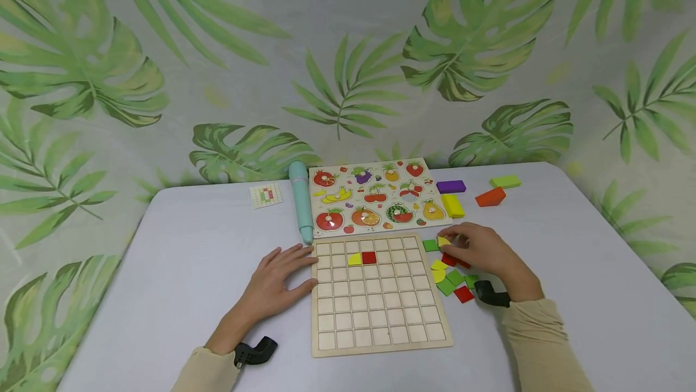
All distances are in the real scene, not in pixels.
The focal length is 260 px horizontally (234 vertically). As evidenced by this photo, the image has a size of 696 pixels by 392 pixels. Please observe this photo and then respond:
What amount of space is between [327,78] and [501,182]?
46.4cm

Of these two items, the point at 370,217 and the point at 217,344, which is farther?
the point at 370,217

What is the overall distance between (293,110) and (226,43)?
0.155m

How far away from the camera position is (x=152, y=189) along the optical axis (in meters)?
0.632

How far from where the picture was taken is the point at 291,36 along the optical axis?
1.291 ft

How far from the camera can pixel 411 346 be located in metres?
0.405

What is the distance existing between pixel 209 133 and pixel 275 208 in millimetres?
218

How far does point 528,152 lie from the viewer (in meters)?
0.680

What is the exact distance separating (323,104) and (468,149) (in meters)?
0.371

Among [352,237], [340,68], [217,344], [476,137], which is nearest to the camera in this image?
[217,344]

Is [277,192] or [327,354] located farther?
[277,192]

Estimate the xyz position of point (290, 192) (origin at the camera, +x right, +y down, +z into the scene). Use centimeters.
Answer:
(-12.6, -1.4, 63.2)

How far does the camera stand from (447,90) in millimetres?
509

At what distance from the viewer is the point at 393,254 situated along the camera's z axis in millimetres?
511

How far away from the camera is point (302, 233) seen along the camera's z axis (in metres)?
0.530

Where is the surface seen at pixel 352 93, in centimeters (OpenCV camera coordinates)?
(1.7, -21.4, 49.0)

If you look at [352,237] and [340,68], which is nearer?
[340,68]

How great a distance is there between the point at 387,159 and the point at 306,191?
23.3cm

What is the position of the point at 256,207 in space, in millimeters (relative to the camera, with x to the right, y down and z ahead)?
(-198, 24, 598)

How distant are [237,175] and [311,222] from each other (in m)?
0.242

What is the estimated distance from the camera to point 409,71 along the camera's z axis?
455mm

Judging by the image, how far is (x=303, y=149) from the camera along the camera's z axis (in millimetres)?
612

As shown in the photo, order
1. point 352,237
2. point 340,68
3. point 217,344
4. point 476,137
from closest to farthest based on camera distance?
point 217,344 → point 340,68 → point 352,237 → point 476,137
